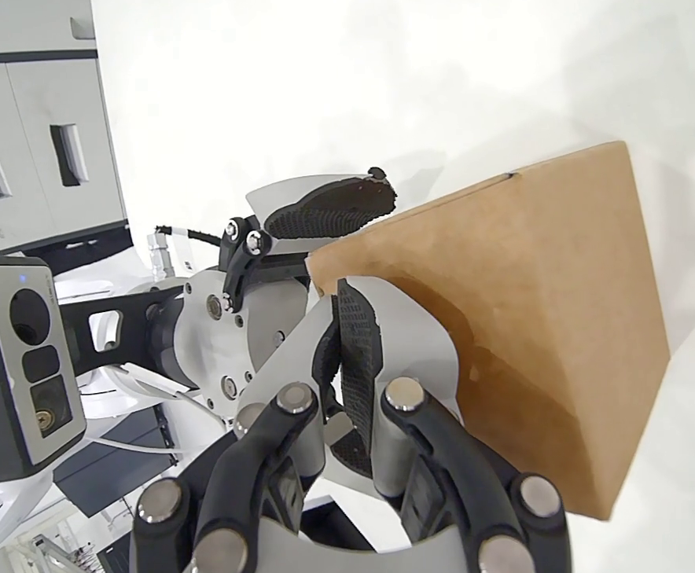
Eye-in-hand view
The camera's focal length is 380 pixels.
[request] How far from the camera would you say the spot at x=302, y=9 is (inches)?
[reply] 7.9 in
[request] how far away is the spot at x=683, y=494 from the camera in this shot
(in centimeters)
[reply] 13.2 cm
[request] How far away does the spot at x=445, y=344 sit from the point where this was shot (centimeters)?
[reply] 9.6 cm
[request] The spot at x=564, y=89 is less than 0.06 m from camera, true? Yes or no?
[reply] no
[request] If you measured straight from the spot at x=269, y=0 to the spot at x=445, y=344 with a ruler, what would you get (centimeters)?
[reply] 22.6 cm
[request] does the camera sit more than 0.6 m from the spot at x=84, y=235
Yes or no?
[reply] yes
